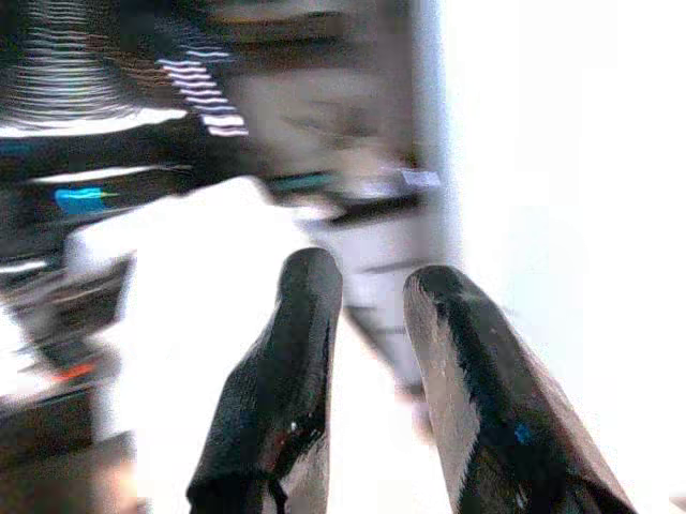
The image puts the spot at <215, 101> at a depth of 27.5 inches.
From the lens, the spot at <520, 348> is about 2.6 inches away.
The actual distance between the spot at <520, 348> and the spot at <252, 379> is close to 1.6 inches.
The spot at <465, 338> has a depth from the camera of 2.7 inches.
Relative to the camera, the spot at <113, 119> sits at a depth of 25.9 inches.
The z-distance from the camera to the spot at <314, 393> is 2.4 inches.
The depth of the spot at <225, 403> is 2.4 inches.
